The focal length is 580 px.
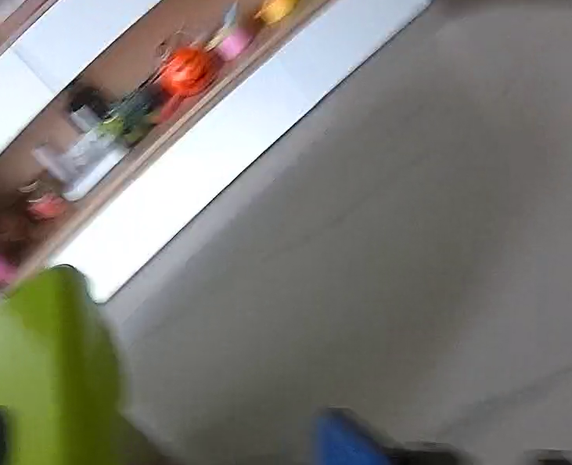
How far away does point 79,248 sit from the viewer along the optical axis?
1.906 m

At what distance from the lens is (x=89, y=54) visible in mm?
1739

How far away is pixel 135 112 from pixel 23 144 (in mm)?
444

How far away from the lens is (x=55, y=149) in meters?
2.041

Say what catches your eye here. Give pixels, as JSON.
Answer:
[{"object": "green lid", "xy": [44, 403]}]

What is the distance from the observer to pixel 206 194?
2.020m

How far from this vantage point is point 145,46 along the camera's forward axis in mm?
2051

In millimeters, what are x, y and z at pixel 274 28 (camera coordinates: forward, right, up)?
(1972, -20, 719)

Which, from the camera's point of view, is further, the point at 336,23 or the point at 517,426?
the point at 336,23

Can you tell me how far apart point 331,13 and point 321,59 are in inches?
6.84

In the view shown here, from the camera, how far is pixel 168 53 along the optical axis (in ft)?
6.799

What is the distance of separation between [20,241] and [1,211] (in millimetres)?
152

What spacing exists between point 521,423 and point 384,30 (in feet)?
6.611

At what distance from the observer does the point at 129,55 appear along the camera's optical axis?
204.6 centimetres

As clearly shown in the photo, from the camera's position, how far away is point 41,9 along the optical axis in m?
1.639

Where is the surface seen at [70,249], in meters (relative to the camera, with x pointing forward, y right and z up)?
(1.894, -0.733, -0.052)
